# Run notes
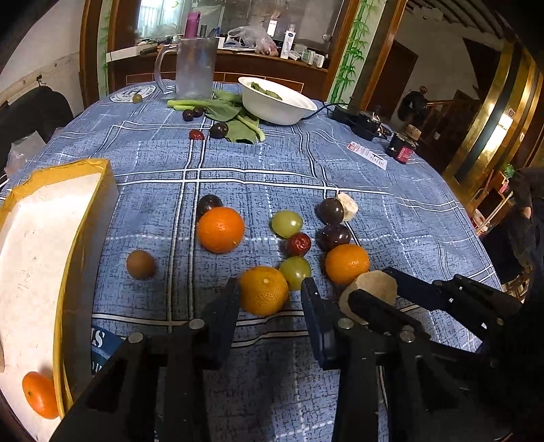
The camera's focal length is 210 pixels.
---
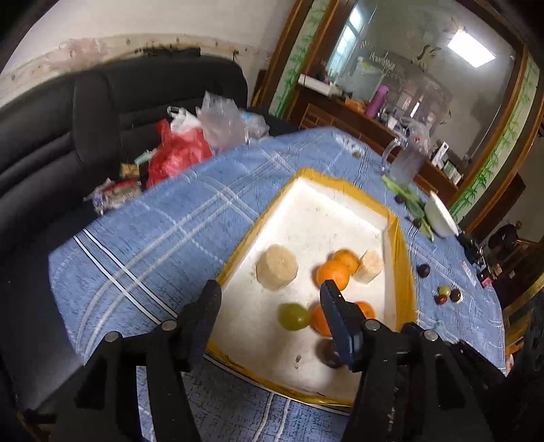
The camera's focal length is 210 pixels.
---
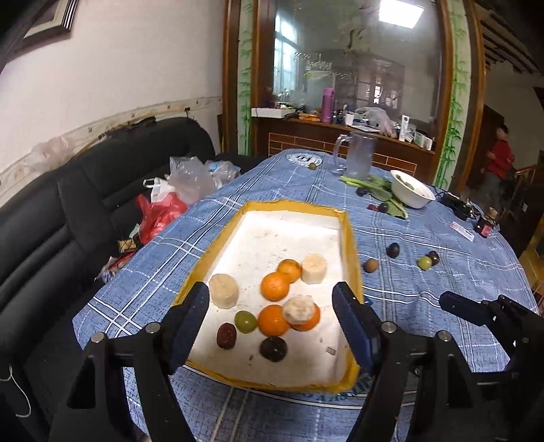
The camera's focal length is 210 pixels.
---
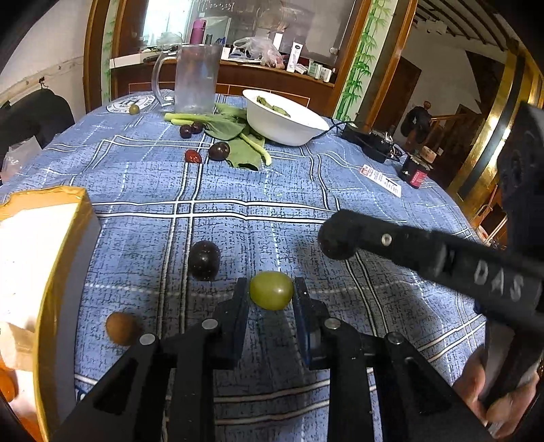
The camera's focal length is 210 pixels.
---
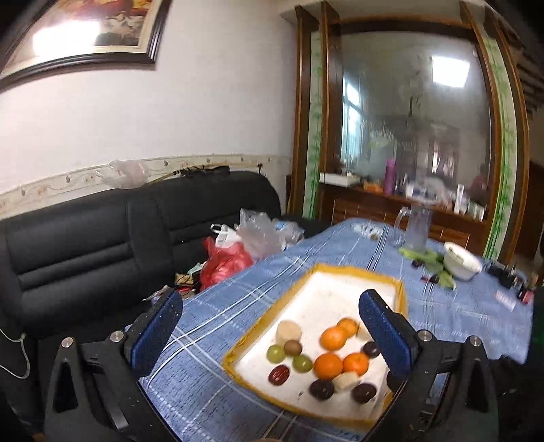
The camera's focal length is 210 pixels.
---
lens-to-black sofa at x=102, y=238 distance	66.2 cm
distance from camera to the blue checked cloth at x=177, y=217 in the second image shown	19.8 cm
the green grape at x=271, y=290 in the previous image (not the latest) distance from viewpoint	11.3 cm
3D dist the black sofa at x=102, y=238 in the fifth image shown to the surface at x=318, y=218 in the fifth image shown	140.8 cm
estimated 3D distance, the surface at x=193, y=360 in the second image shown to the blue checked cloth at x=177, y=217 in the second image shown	16.1 cm
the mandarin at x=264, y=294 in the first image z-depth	12.0 cm
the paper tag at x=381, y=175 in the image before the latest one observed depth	34.5 cm
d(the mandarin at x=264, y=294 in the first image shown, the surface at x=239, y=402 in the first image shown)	7.2 cm
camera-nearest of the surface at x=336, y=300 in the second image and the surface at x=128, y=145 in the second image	the surface at x=336, y=300 in the second image
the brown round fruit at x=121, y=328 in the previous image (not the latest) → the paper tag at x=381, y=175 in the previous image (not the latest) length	42.0 cm
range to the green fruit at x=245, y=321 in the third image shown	20.7 cm
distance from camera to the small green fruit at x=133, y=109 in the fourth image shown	31.2 cm
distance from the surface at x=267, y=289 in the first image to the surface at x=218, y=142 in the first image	20.1 cm
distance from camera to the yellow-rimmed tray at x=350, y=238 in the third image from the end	29.5 cm
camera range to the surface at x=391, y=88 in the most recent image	104.1 cm
